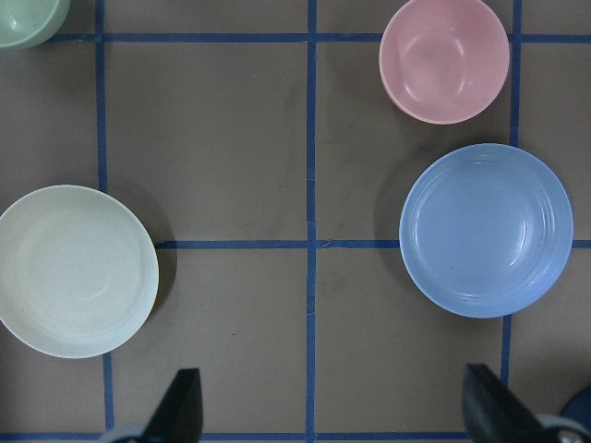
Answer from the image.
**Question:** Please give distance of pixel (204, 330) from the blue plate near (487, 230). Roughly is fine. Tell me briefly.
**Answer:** Straight-line distance, pixel (204, 330) to the blue plate near (487, 230): 36 centimetres.

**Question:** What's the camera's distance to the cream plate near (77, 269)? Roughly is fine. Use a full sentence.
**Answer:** The camera depth at the cream plate near (77, 269) is 51 centimetres.

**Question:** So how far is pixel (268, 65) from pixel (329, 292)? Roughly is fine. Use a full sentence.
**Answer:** In the real scene, pixel (268, 65) and pixel (329, 292) are separated by 28 centimetres, point to point.

